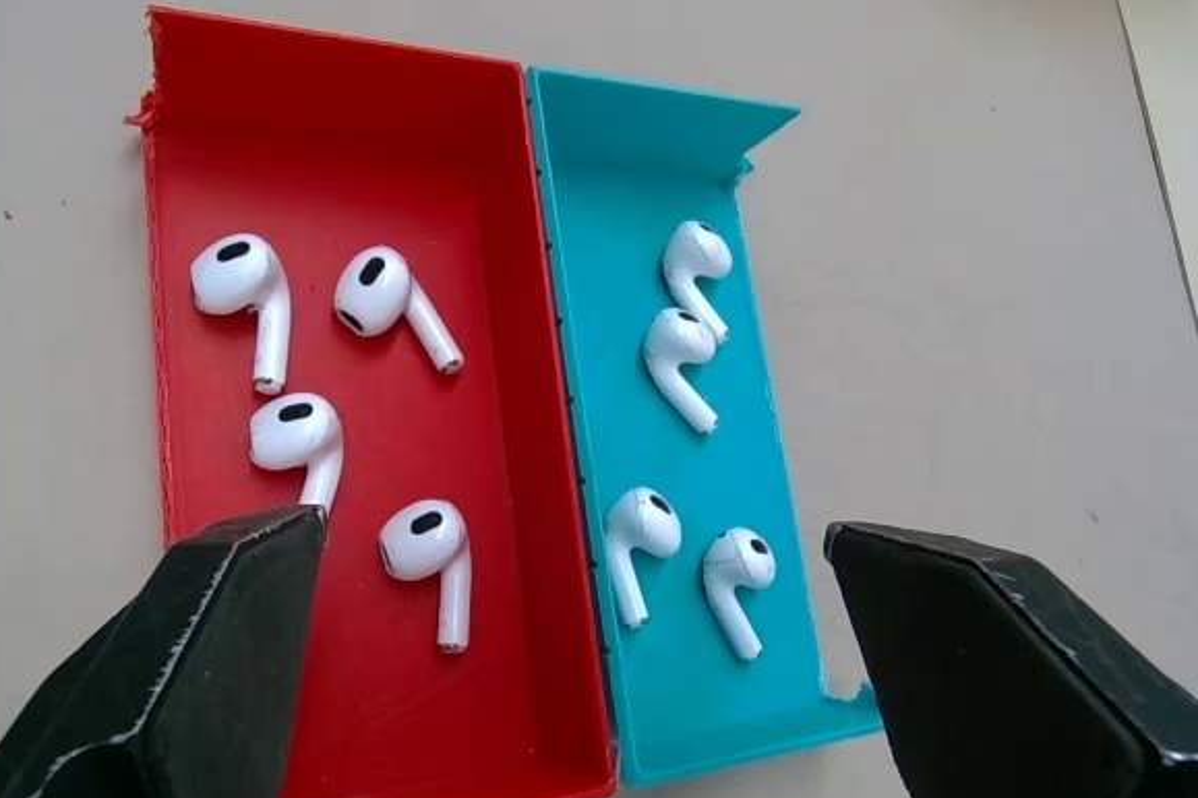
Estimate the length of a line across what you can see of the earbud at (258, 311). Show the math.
Physical size ≈ 2.4 cm
Edge pixels: (211, 244), (286, 349)
Size in the image = √((286 − 211)² + (349 − 244)²) = 129 px
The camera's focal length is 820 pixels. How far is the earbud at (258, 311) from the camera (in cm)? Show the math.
Depth = focal length × physical size ÷ size in the image = 820 × 2.4 ÷ 129 = 15.3 cm
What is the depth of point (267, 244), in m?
0.161
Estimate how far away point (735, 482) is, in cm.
20.5
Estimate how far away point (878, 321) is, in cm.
23.9
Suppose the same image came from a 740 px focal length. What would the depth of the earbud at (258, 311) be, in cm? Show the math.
Depth = focal length × physical size ÷ size in the image = 740 × 2.4 ÷ 129 = 13.8 cm
